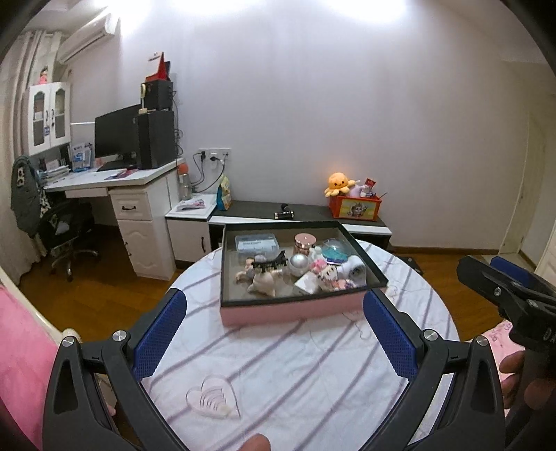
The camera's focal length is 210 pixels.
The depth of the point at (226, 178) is 1.4 meters.
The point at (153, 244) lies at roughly 1.2 meters from the camera.
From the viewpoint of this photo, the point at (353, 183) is 1.3 meters away.
